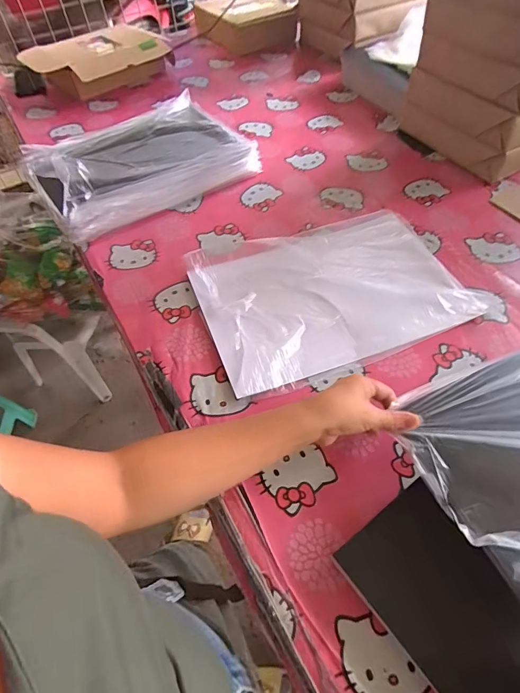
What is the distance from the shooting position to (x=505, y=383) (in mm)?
436

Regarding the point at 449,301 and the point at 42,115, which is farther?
the point at 42,115

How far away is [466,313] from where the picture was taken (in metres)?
0.578

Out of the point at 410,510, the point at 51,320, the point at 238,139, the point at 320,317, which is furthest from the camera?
the point at 51,320

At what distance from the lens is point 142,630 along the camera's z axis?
0.225 metres

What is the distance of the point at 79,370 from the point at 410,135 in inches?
46.07

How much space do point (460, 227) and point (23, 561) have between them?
0.757 meters

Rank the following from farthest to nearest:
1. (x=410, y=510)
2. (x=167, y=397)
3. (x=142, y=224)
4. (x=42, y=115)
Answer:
1. (x=42, y=115)
2. (x=142, y=224)
3. (x=167, y=397)
4. (x=410, y=510)

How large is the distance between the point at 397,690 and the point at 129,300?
0.565 meters

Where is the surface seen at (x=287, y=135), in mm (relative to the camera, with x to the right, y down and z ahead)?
(61, -473, 911)

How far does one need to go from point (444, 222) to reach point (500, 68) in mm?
251

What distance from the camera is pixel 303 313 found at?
0.603 metres

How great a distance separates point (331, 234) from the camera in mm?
708

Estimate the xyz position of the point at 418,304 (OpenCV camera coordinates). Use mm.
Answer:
(226, -59, 582)

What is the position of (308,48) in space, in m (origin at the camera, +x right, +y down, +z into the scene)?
(0.139, -0.847, 1.160)

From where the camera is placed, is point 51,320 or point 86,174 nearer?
point 86,174

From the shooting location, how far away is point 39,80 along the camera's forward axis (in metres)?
1.095

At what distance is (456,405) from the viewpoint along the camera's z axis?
43.1 cm

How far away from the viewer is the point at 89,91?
1.076 metres

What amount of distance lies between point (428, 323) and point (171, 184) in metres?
0.516

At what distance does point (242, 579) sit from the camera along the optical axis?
0.455 meters

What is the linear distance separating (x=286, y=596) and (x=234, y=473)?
12.9 cm

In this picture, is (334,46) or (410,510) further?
(334,46)
